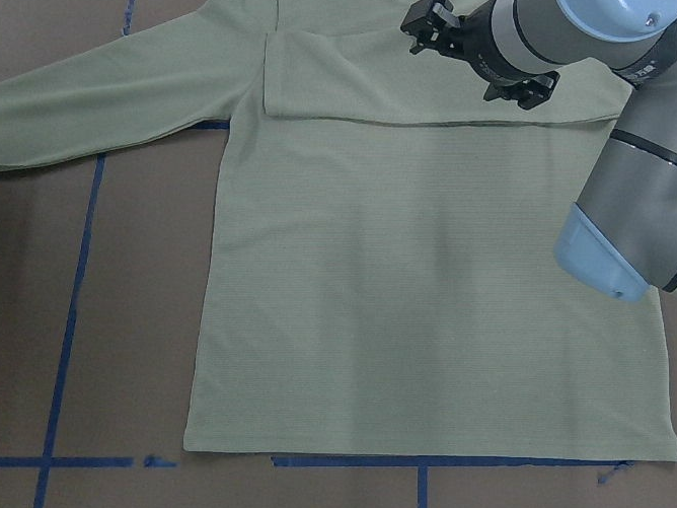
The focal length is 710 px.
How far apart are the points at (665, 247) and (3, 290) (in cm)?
74.3
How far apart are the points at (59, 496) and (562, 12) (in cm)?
69.7
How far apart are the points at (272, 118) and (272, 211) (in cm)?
12.6
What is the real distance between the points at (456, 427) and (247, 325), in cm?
26.0
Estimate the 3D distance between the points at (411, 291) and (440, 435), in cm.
16.2
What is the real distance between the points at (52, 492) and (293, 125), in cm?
48.2
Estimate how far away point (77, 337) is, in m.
0.797
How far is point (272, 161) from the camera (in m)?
0.876
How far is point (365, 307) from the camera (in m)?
0.814
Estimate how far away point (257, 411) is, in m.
0.770
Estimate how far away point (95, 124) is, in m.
0.893
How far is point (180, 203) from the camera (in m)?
0.858
